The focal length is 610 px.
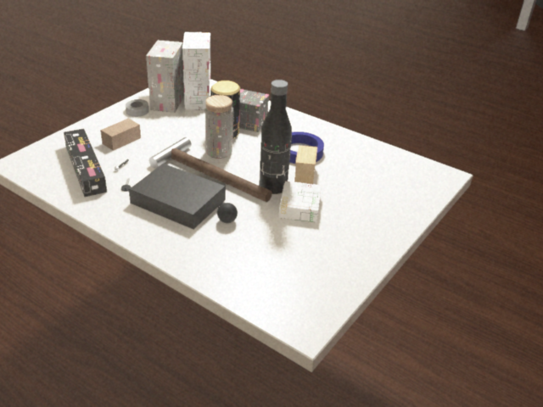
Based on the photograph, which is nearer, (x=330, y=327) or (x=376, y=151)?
(x=330, y=327)

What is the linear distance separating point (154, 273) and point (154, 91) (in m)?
0.58

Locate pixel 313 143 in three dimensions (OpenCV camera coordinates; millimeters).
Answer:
(95, -136, 1403)

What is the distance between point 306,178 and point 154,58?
18.75 inches

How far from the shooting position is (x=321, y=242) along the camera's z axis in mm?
1137

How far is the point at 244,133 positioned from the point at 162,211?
0.36 meters

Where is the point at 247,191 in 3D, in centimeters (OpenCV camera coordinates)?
(-4.9, -2.5, 123.4)

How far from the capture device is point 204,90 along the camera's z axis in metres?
1.50

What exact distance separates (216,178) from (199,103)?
0.32 metres

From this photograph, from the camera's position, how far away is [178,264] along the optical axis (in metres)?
1.07

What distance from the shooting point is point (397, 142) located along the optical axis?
2916 mm

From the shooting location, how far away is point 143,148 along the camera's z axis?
4.494 ft

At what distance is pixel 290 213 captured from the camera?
1.18m

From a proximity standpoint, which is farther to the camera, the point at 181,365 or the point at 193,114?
the point at 181,365

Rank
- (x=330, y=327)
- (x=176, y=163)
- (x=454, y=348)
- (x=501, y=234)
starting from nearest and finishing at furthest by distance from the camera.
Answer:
(x=330, y=327), (x=176, y=163), (x=454, y=348), (x=501, y=234)

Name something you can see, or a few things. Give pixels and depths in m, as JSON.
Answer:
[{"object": "block", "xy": [305, 164], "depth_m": 1.261}, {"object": "ball", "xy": [226, 213], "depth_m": 1.143}, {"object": "box", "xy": [177, 195], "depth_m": 1.173}]

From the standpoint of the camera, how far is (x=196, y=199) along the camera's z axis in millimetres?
1165

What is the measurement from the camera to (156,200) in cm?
115.8
